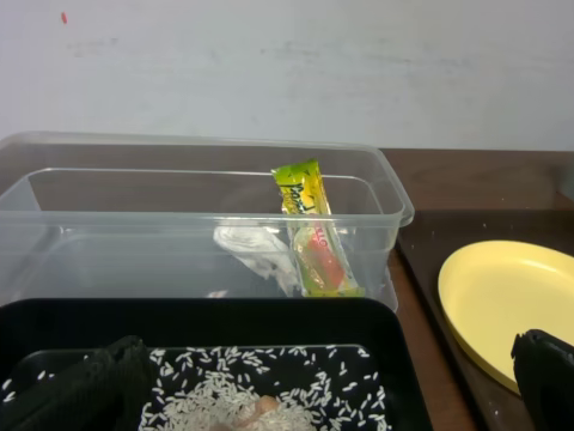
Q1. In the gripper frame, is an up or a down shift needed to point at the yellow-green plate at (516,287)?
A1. The gripper should go down.

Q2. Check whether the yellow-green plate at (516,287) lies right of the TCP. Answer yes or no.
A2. Yes

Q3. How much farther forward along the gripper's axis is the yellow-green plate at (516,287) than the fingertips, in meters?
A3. Roughly 0.228 m ahead of the tips.

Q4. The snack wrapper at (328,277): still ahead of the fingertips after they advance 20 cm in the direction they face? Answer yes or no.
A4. No

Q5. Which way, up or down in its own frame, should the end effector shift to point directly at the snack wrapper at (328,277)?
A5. It's down in the gripper's frame.

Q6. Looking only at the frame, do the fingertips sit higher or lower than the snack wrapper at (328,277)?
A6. The fingertips are lower in the frame.

